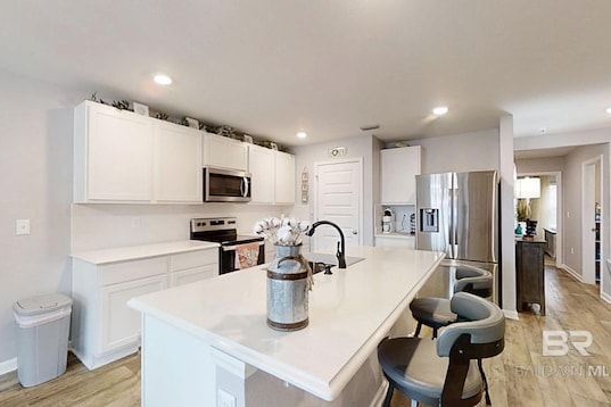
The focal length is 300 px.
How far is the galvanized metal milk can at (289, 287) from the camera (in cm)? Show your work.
Endpoints: (289, 245), (288, 331)
Physical size ≈ 29.0 cm
Size in pixels = √((289 - 288)² + (331 - 245)²) = 86 px
Depth = focal length × physical size / size in pixels = 300 × 29.0 / 86 = 101.2 cm
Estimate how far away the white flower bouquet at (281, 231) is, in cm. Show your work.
Endpoints: (253, 228), (306, 233)
Physical size ≈ 20.1 cm
Size in pixels = √((306 - 253)² + (233 - 228)²) = 53 px
Depth = focal length × physical size / size in pixels = 300 × 20.1 / 53 = 113.8 cm
